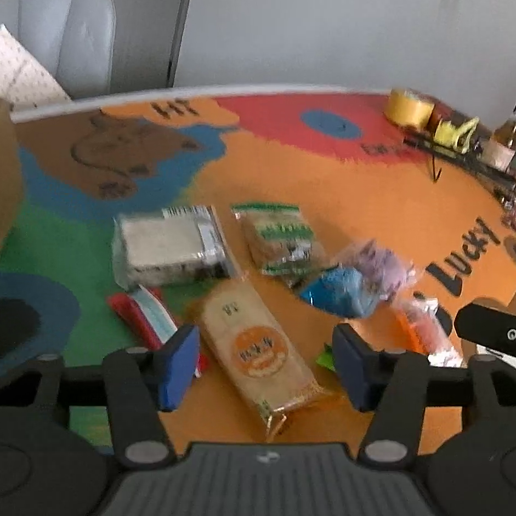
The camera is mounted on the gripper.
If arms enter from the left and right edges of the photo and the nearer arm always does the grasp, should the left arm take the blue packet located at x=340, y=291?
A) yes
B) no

B

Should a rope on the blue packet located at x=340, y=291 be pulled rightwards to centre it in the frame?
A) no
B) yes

A

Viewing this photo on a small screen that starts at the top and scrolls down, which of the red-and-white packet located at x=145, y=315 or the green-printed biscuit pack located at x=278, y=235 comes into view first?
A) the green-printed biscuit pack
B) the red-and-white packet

A

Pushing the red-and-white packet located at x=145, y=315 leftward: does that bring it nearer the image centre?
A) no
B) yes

A

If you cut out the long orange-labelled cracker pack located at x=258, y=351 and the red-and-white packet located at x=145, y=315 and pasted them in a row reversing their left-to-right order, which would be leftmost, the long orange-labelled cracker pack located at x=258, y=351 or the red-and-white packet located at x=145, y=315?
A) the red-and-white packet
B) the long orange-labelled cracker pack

B

